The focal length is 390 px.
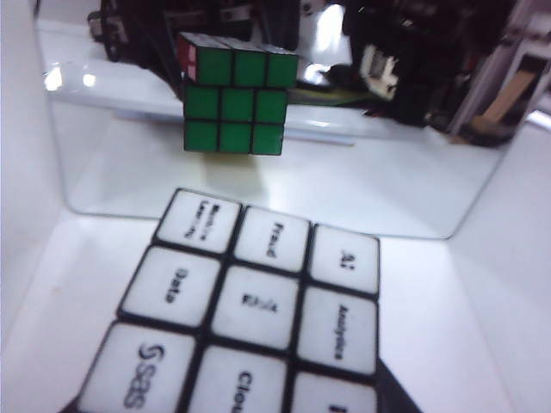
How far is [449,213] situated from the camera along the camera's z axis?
24.2 cm

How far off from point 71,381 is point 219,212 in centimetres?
8.5

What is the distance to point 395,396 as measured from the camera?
0.256 ft

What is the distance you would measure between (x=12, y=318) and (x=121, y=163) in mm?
91

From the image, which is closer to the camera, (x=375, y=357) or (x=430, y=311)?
(x=375, y=357)

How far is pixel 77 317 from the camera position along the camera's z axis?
0.145 m

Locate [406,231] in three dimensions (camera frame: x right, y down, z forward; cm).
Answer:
(7.0, 1.3, 22.2)

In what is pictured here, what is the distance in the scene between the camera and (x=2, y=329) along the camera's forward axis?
0.445 ft

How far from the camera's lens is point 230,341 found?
7.5cm

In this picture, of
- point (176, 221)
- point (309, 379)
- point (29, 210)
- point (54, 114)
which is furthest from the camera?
point (54, 114)

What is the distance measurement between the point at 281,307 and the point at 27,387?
0.100m

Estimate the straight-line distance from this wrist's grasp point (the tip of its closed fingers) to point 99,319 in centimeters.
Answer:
7.8

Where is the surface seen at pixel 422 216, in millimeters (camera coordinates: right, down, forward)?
(83, 5, 234)

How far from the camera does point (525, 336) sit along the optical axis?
0.190 meters

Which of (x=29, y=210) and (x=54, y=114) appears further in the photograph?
(x=54, y=114)

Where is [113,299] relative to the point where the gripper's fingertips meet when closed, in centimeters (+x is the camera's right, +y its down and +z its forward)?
(-5.7, -0.2, 5.8)

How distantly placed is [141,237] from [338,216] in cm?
10.3

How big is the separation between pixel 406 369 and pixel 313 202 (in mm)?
96

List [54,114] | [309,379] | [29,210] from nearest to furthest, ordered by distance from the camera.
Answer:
[309,379] < [29,210] < [54,114]

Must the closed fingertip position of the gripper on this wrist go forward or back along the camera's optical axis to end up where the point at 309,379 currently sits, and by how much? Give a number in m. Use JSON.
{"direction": "back", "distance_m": 0.022}

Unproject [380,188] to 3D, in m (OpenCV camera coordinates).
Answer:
(0.060, -0.012, 0.242)

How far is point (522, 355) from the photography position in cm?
18.2

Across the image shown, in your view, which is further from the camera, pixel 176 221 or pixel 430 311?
pixel 430 311

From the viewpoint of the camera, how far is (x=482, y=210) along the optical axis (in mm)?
253

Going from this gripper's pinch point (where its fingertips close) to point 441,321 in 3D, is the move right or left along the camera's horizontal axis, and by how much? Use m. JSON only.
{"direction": "right", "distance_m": 0.083}

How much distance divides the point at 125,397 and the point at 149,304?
0.056ft

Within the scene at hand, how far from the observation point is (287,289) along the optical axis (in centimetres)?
8.6
